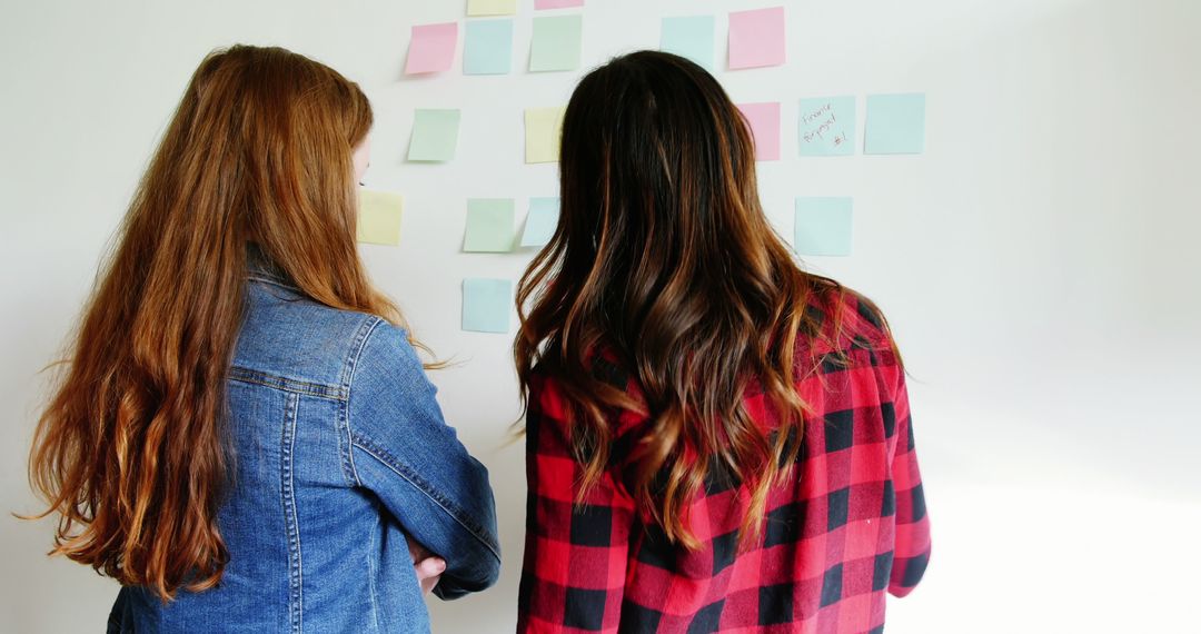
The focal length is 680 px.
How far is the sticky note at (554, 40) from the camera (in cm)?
120.5
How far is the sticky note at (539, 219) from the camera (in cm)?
121.6
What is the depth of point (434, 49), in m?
1.270
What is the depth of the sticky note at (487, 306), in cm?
125.8
